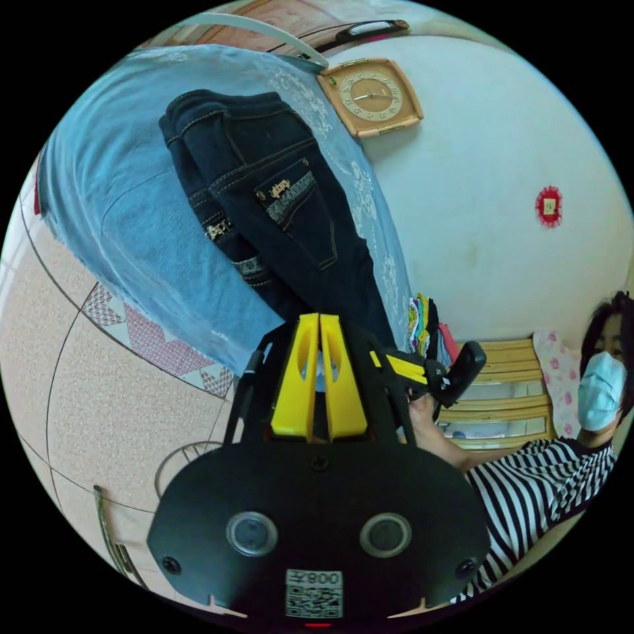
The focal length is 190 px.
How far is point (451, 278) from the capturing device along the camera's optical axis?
5.228 ft

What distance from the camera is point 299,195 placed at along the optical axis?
1.030 feet

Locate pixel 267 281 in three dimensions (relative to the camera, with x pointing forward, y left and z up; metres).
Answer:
(0.267, 0.076, 0.061)

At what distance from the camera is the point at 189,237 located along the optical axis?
0.20 metres

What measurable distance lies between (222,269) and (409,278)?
1957 mm

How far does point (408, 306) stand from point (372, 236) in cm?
104.5

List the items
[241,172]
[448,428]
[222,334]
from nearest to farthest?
1. [241,172]
2. [222,334]
3. [448,428]

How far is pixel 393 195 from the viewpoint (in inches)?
47.37

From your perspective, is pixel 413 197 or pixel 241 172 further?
pixel 413 197

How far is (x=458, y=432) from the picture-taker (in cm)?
182.9

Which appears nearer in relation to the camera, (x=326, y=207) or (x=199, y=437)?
(x=326, y=207)

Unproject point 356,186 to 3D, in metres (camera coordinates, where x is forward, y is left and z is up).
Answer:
(0.767, -0.192, 0.675)

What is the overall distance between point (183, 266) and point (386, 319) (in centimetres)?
84.2

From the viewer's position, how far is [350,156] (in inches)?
28.98

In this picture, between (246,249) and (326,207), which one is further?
(326,207)

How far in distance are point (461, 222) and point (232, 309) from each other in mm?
1758

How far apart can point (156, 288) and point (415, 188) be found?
164.3cm

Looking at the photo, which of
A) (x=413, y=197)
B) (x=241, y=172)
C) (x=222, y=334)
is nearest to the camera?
(x=241, y=172)

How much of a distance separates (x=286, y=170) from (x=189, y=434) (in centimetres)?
128.6

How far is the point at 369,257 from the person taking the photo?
2.186 feet

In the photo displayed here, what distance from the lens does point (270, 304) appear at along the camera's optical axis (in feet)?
0.95

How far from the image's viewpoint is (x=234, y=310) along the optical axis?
282 mm

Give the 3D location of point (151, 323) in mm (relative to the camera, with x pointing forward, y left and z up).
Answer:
(704, 835, -6)
